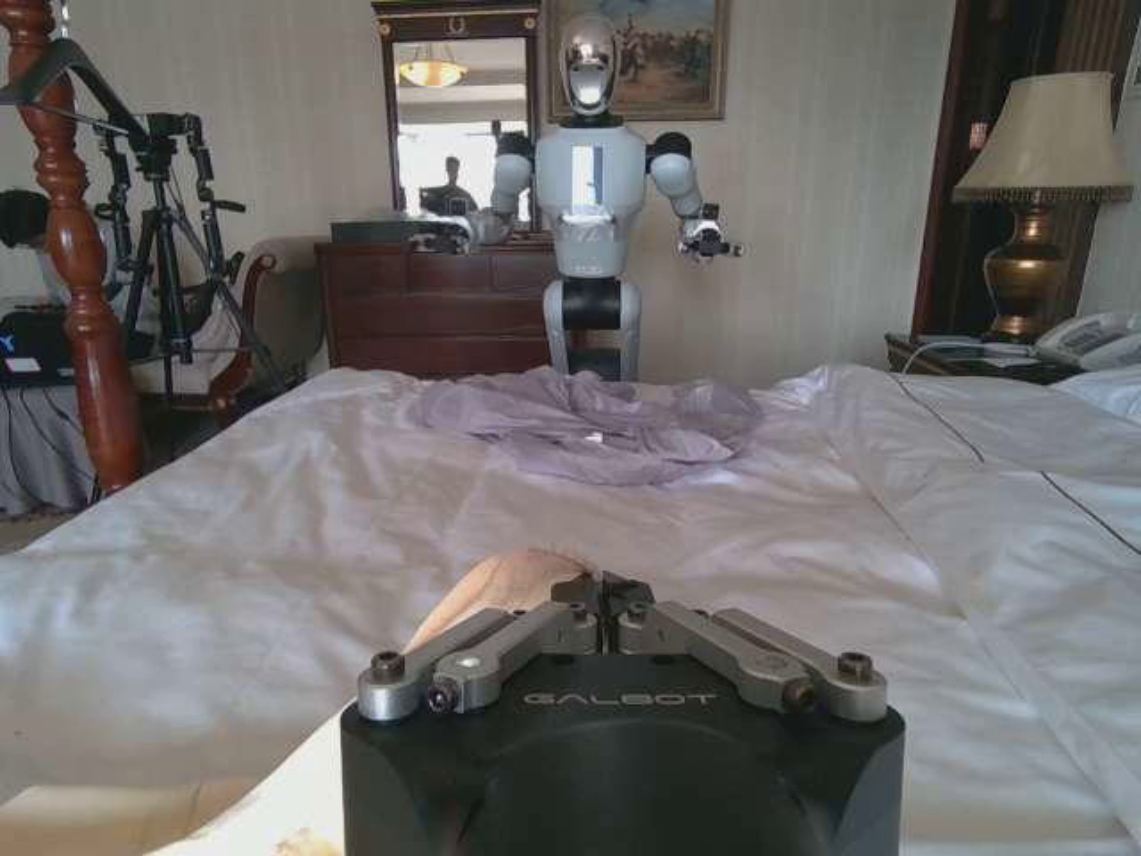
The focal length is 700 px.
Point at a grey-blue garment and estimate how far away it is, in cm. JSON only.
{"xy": [583, 428], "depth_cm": 112.1}
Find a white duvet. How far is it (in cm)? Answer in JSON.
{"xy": [945, 526], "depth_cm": 76.5}
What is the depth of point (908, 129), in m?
3.11
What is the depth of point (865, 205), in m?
3.22
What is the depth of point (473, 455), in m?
1.11
